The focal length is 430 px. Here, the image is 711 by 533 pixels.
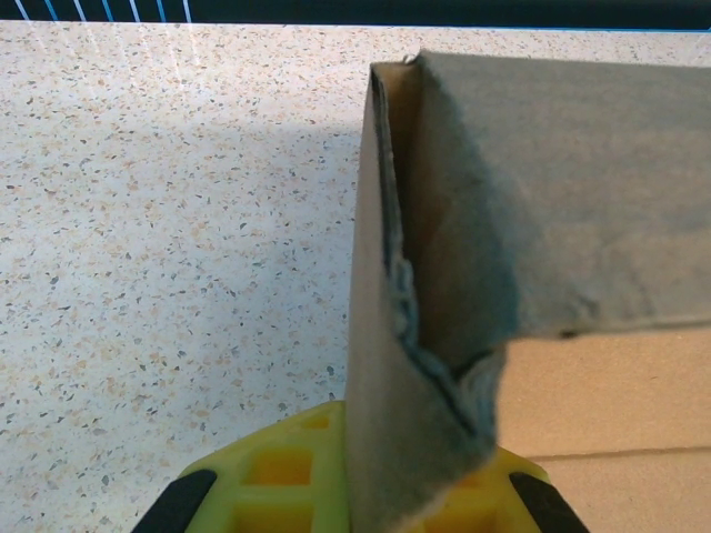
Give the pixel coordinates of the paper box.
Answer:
(556, 167)

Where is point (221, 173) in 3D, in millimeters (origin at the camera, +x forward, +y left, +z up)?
(248, 77, 53)

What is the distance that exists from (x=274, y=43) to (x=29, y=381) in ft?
0.856

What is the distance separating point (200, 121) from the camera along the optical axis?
0.874 ft

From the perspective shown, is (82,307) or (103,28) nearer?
(82,307)

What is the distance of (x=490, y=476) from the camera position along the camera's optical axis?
0.200ft

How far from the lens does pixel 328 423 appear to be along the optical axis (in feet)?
0.261

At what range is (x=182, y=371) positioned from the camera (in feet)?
0.629

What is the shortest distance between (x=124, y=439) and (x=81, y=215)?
0.118 meters

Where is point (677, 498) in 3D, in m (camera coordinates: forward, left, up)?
(0.186, -0.140, -0.101)

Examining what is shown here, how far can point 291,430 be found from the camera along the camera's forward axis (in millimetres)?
76

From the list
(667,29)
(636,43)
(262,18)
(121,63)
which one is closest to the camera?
(121,63)

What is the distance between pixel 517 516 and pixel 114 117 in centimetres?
29.1

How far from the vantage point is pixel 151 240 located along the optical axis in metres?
0.221

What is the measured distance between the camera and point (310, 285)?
0.221m

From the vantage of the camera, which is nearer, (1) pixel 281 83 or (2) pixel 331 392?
(2) pixel 331 392

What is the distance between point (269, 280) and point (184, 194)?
0.071 m

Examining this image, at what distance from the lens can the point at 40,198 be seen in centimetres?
22.5
